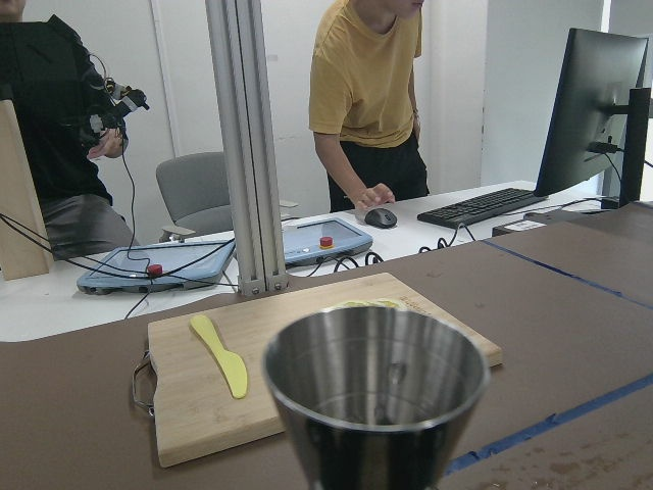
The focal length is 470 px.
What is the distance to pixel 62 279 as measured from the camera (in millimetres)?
1079

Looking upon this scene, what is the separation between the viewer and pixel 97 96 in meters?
1.10

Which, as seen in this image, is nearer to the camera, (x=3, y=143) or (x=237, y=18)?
(x=237, y=18)

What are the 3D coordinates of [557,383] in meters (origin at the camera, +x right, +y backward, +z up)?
(0.216, -0.443, -0.127)

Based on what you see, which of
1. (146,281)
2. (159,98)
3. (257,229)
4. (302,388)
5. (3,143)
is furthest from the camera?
(159,98)

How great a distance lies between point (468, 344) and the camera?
11.8cm

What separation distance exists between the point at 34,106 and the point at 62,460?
3.283ft

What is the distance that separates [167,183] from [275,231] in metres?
1.48

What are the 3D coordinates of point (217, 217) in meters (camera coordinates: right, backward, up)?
(-0.484, -2.105, 0.132)

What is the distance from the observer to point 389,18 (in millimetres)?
1333

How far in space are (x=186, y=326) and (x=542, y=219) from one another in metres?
0.83

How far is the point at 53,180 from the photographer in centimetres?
139.4

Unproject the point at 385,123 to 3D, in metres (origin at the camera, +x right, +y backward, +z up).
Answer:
(0.191, -1.560, 0.410)

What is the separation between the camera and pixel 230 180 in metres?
0.61

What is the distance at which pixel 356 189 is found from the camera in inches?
57.28

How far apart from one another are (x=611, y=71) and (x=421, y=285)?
2.393 feet

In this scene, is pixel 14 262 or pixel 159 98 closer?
pixel 14 262

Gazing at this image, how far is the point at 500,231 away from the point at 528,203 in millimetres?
470

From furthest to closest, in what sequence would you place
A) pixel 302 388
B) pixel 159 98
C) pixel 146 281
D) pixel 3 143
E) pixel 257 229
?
pixel 159 98 > pixel 3 143 > pixel 146 281 > pixel 257 229 > pixel 302 388

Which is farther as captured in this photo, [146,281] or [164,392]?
[146,281]

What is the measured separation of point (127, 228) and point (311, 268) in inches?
27.95

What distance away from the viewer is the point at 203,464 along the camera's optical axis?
0.37 metres

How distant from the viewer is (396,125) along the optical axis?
5.217 feet
